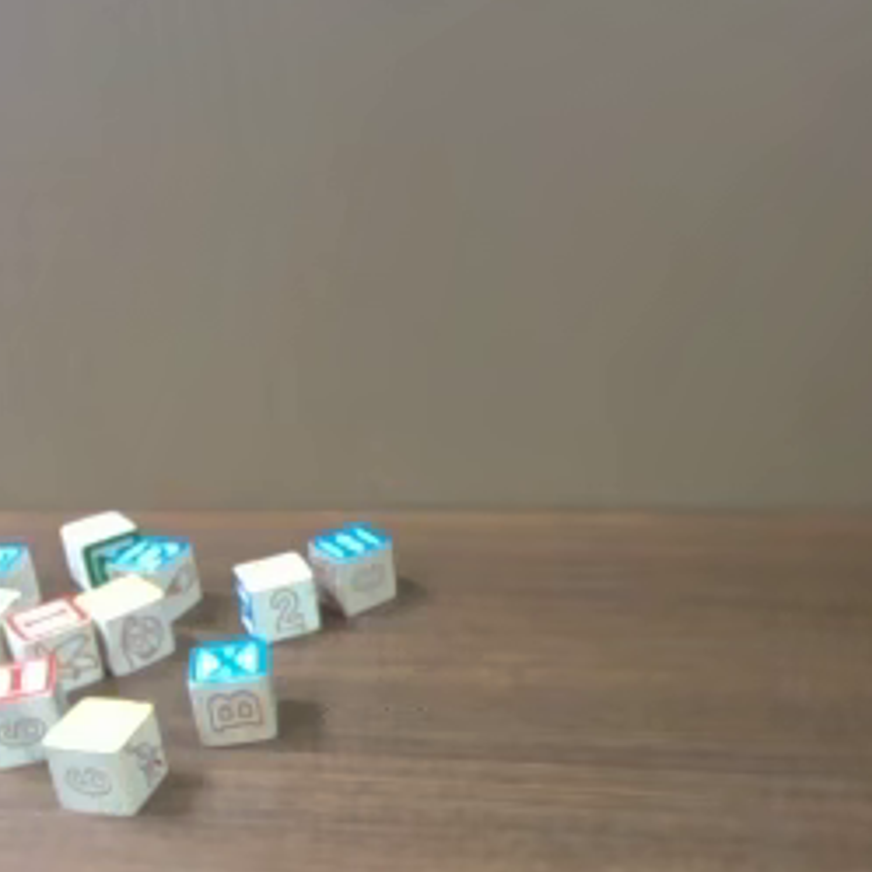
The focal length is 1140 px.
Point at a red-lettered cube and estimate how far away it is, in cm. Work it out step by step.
Pixel: (15, 691)
Edge pixels: (9, 666), (29, 763)
Size in the image = √((29 − 9)² + (763 − 666)²) = 99 px
Real size ≈ 3.8 cm
Distance = focal length × real size ÷ size in the image = 1140 × 3.8 ÷ 99 = 43.8 cm
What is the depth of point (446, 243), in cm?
57.7
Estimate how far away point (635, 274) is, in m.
0.572
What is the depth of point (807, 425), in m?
0.597
